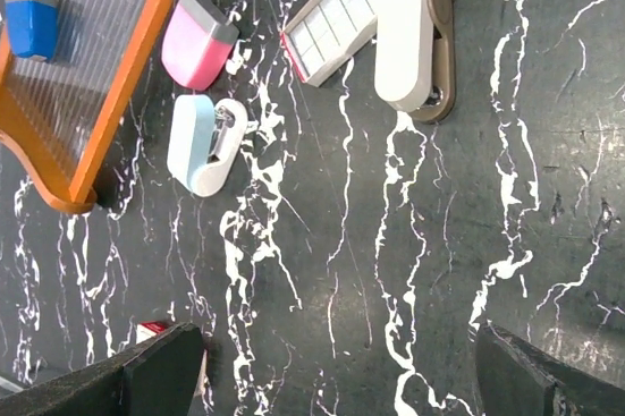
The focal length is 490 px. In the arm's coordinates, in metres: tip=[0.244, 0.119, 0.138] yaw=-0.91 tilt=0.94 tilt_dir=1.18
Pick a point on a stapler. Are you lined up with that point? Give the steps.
Stapler: pixel (414, 78)
Going straight down, the gripper lands at: (481, 290)
Gap right in the picture ≈ -0.017 m
Gap up in the picture ≈ 0.098 m
Picture right, in the arm's axes = (cos(yaw), sin(yaw)) = (cos(-0.91), sin(-0.91)) = (0.614, -0.790)
Picture up, in the arm's axes = (-sin(yaw), cos(yaw)) = (0.790, 0.614)
Move = gap right × picture right + gap up × picture up = -0.017 × (0.614, -0.790) + 0.098 × (0.790, 0.614) = (0.067, 0.074) m
Goal = tip + move = (0.244, 0.119) + (0.067, 0.074) = (0.311, 0.193) m
Length of the move = √(0.067² + 0.074²) = 0.100 m
Lined up (within 0.02 m)? 0.100 ≥ 0.02, so no
